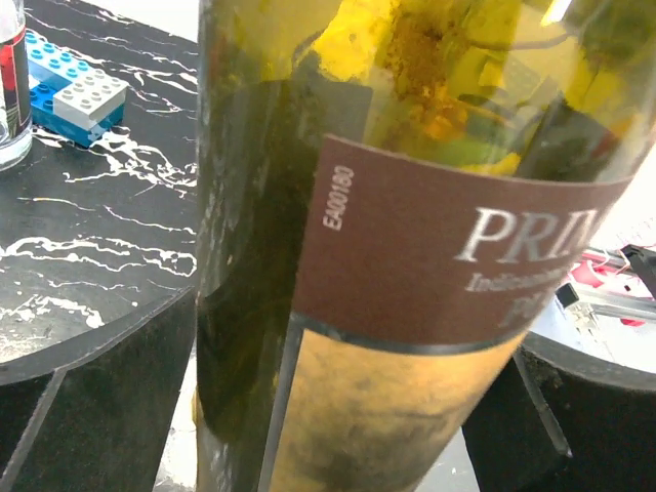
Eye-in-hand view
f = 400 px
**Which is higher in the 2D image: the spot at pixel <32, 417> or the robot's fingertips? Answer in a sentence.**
In the 2D image, the robot's fingertips appear higher than the spot at pixel <32, 417>.

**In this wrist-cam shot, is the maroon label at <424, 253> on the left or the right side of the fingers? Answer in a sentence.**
Relative to the gripper, the maroon label at <424, 253> is on the right.

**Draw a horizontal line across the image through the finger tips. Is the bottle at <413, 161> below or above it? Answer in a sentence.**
In the image, the bottle at <413, 161> is above the finger tips.

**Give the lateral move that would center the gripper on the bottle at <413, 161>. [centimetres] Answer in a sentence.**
The lateral shift required before the jaws line up with the bottle at <413, 161> is 1.2 centimetres to the right.

